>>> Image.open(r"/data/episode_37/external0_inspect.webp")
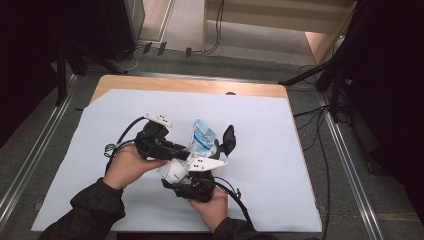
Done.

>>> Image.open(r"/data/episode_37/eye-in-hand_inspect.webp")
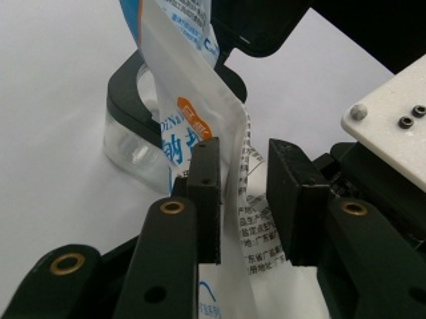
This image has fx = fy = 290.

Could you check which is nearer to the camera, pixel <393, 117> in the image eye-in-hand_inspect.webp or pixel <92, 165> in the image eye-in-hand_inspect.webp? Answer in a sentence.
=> From the camera's viewpoint, the closer of pixel <393, 117> in the image eye-in-hand_inspect.webp and pixel <92, 165> in the image eye-in-hand_inspect.webp is pixel <393, 117> in the image eye-in-hand_inspect.webp.
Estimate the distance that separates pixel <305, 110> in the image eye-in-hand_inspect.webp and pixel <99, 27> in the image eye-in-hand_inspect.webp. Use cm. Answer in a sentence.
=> Going straight from pixel <305, 110> in the image eye-in-hand_inspect.webp to pixel <99, 27> in the image eye-in-hand_inspect.webp covers 23.1 centimetres.
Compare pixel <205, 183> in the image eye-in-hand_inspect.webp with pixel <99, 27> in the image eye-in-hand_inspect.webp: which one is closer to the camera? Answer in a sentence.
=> In the depth comparison of pixel <205, 183> in the image eye-in-hand_inspect.webp and pixel <99, 27> in the image eye-in-hand_inspect.webp, the closer one is pixel <205, 183> in the image eye-in-hand_inspect.webp.
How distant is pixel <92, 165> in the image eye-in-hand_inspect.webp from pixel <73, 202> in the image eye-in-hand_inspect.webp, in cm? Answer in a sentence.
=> The distance of pixel <73, 202> in the image eye-in-hand_inspect.webp from pixel <92, 165> in the image eye-in-hand_inspect.webp is about 3.1 centimetres.
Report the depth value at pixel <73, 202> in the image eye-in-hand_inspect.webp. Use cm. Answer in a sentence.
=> The depth at pixel <73, 202> in the image eye-in-hand_inspect.webp is 20.4 centimetres.
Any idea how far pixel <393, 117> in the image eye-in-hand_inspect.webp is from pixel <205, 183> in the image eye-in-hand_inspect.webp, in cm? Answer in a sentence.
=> The estimated distance from pixel <205, 183> in the image eye-in-hand_inspect.webp to pixel <393, 117> in the image eye-in-hand_inspect.webp is 8.7 centimetres.
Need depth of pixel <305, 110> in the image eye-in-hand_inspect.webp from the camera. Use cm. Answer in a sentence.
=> Measured from the camera, pixel <305, 110> in the image eye-in-hand_inspect.webp is 32.8 centimetres away.
